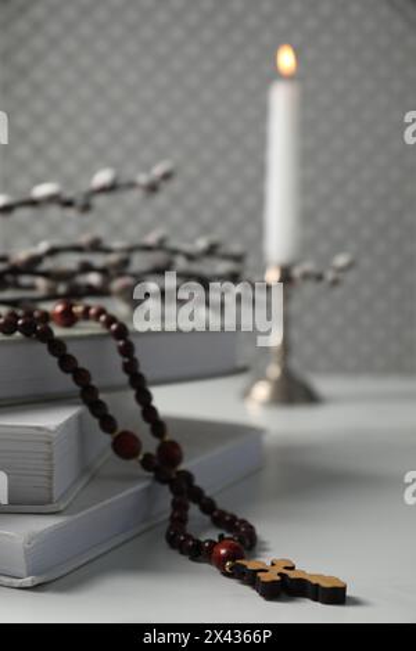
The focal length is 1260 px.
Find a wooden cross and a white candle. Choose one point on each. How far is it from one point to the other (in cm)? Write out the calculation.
Wooden cross: at (289, 581), depth ≈ 51.8 cm
White candle: at (283, 165), depth ≈ 89.0 cm
Offset across the image ≈ 21.8 cm
Depth offset = 89.0 - 51.8 = 37.2 cm
Straight-line distance = sqrt(offset across the image^2 + depth offset^2) = sqrt(21.8^2 + 37.2^2) = 43.1 cm
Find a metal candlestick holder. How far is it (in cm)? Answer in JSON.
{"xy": [279, 353], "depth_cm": 88.8}
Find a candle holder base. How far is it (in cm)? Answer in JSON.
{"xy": [280, 389], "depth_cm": 86.1}
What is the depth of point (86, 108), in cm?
111.0
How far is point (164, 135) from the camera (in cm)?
110.0
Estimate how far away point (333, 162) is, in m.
1.084
